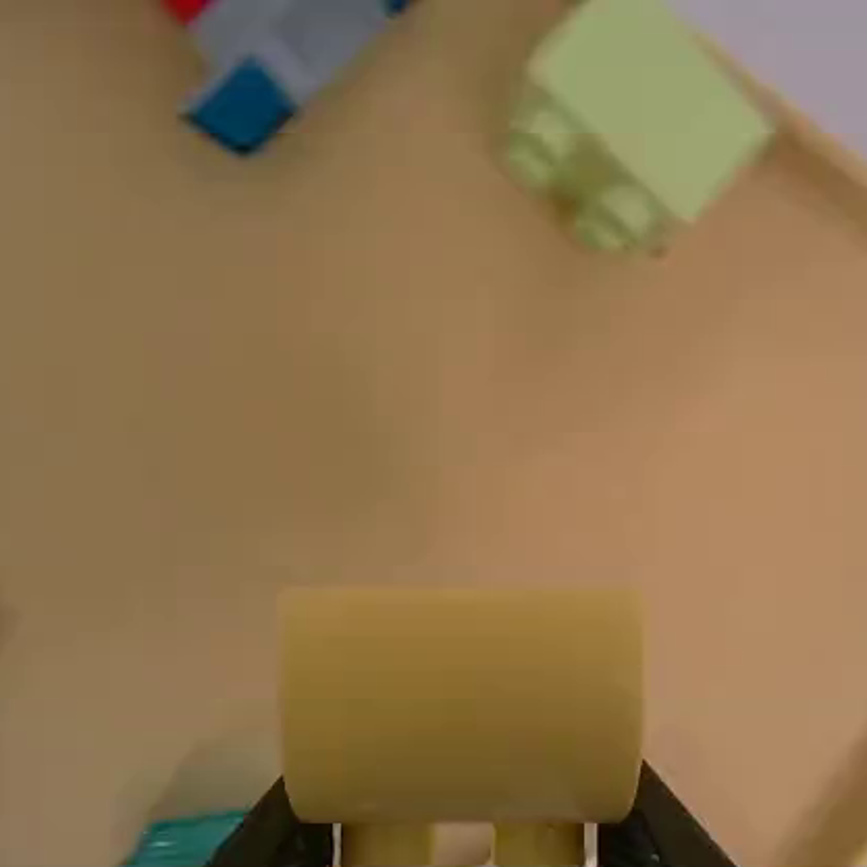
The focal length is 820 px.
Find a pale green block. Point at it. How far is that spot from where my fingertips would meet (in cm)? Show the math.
Where the fingertips would meet: at (464, 801), depth ~ 9.5 cm
Pale green block: at (643, 119), depth ~ 11.5 cm
Forward = object depth - fingertip depth = 11.5 - 9.5 = 2.0 cm
Right of the fingertips ~ 2.6 cm
Down from the fingertips ~ -9.0 cm
Distance = sqrt(forward**2 + right**2 + down**2) = sqrt(2.0**2 + 2.6**2 + (-9.0)**2) = 9.6 cm
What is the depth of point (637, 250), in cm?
14.3
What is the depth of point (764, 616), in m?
0.162
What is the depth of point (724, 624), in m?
0.161
